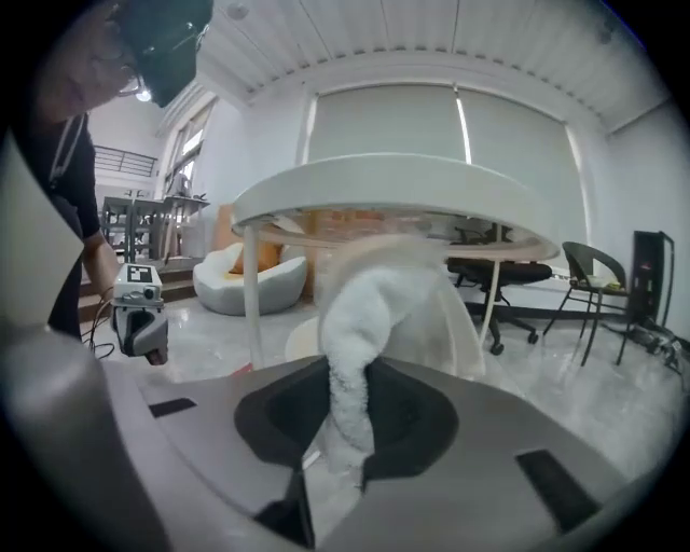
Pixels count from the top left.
> What's the camera depth reading for the spot at pixel [209, 177]? Report lengths in metres. A rough figure will do. Leave out the unit.
1.9
> Estimate how far from the lens the spot at pixel [281, 257] is. Report lengths in metres. A rough figure will do. Leave out the unit.
1.3
> Which sits closer to the camera, the spot at pixel [452, 176] or the spot at pixel [494, 285], in this frame?
spot at pixel [452, 176]
> Find the depth of the spot at pixel [323, 137]. Report lengths in metres. A rough figure will do. Leave out the unit.
1.6
> Could you estimate how far the spot at pixel [299, 160] is from the camera? Report lengths in metres. A rough figure will do. Leave out the unit.
1.5
